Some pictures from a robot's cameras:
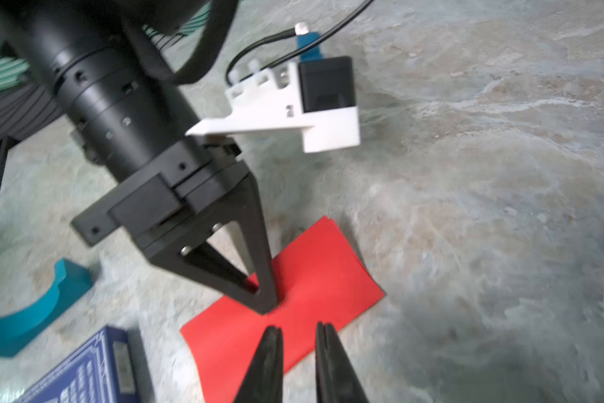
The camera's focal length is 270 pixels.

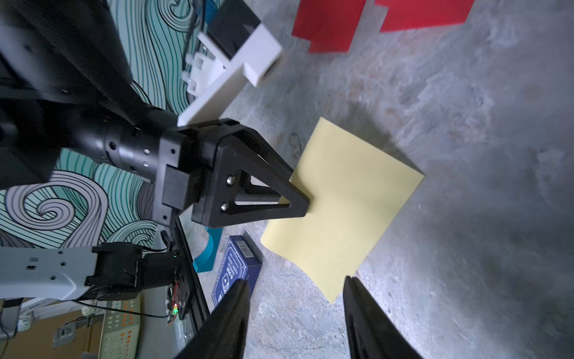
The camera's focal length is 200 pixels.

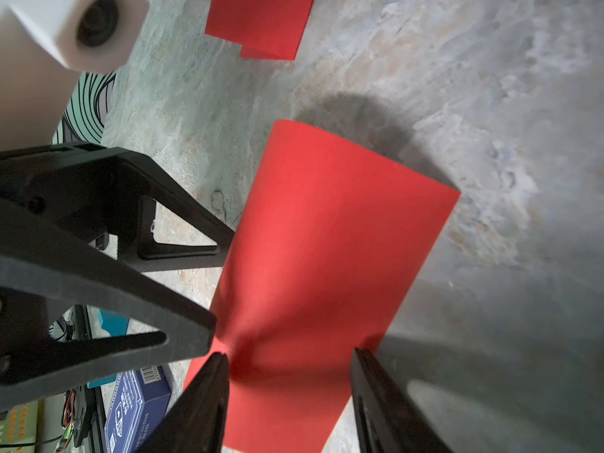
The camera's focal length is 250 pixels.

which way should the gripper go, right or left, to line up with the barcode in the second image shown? left
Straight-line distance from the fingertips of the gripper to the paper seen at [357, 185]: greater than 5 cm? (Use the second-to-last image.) yes
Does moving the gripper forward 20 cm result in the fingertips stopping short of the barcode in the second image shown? no
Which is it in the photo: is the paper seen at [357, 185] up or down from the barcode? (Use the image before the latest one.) up
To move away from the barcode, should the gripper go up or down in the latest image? up
